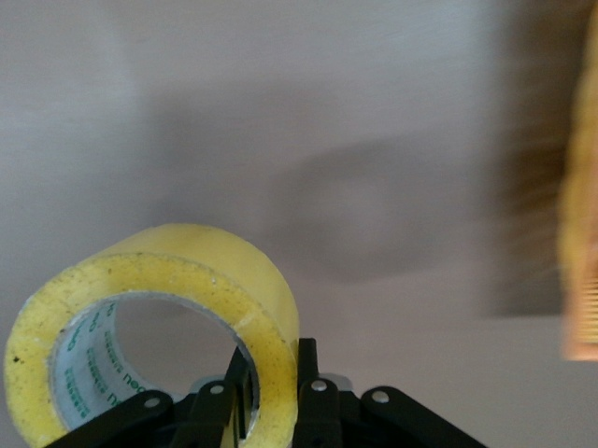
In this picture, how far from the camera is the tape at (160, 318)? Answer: ~13.2 in
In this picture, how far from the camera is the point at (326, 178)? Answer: ~10.9 in
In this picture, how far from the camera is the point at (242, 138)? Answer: ~10.6 in
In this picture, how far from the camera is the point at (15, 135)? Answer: ~11.0 in
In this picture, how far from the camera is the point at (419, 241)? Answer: ~11.5 in
